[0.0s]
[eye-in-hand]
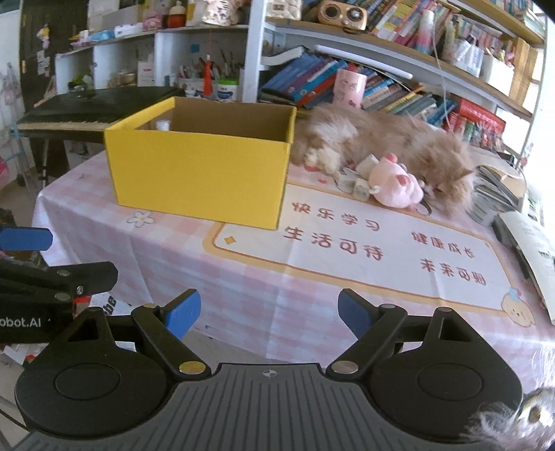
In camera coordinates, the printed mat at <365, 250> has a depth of 322 millimeters.
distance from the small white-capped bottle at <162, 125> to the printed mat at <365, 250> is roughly 301 millimeters
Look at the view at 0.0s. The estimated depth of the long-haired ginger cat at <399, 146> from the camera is 495 millimeters.
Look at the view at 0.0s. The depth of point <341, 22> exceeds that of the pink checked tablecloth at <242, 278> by 246 millimeters.
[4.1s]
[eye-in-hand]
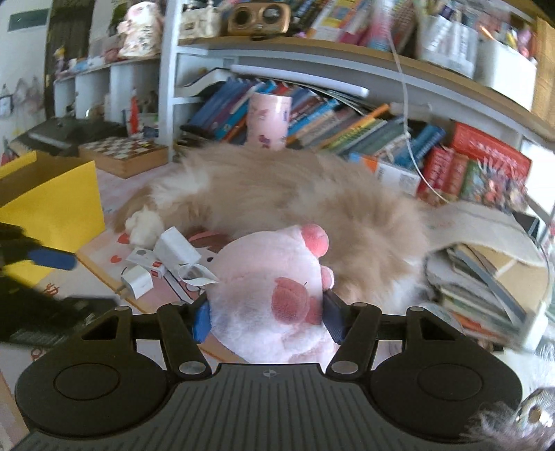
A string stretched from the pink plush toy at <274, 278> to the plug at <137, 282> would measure 206 millimeters.
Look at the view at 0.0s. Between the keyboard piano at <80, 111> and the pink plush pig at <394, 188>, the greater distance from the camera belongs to the keyboard piano.
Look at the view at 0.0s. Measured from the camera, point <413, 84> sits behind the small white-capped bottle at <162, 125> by 367 millimeters.
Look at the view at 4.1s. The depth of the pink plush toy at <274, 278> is 111 millimeters.
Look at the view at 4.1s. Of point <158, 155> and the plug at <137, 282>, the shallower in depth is the plug at <137, 282>.
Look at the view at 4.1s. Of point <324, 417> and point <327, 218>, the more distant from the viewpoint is point <327, 218>.
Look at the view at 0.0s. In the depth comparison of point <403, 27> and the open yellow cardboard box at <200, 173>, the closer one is the open yellow cardboard box at <200, 173>.
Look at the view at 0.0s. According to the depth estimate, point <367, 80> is 651 millimeters from the camera.
